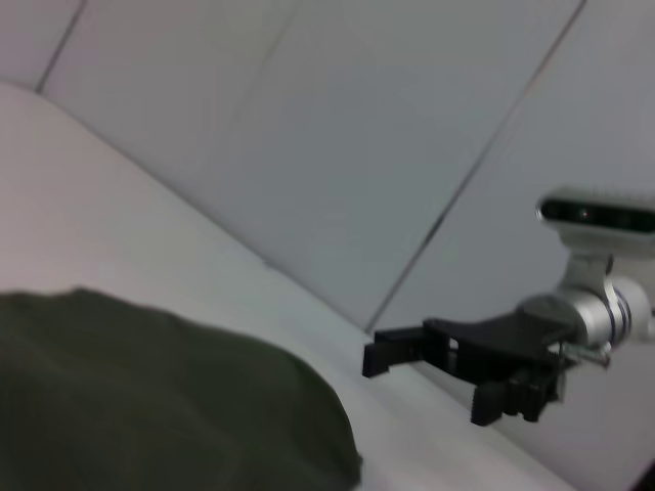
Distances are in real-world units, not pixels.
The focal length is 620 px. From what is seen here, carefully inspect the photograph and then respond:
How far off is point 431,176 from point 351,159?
0.416 feet

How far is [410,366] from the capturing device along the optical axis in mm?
891

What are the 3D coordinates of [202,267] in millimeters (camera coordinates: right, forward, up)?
(-147, 769, -22)

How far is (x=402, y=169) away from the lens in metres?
0.92

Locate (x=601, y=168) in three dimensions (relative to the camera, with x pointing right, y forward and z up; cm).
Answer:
(36.1, 81.0, 10.5)

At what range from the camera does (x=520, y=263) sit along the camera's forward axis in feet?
2.78

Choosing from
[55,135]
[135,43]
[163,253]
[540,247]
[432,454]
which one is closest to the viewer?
[432,454]

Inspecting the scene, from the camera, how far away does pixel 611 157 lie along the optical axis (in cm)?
80.6

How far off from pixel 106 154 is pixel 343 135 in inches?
15.38

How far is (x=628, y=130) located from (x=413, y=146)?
0.28 metres

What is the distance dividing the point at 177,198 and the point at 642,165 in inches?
26.78

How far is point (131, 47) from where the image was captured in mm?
1109

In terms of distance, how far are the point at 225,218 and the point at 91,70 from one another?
1.287 ft

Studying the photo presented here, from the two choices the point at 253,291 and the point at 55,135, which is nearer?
the point at 253,291

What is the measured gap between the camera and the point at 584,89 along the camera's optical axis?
0.82 meters

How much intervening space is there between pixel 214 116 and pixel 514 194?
19.79 inches

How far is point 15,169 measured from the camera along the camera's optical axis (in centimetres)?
71.7

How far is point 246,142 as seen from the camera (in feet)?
3.34

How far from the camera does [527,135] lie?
0.85 m

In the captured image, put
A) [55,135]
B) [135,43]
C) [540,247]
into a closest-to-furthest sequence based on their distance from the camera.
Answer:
[540,247] → [55,135] → [135,43]

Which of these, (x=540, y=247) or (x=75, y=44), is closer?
(x=540, y=247)

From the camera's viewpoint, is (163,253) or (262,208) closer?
(163,253)

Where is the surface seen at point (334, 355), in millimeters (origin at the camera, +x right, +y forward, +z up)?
(16, 745, -127)
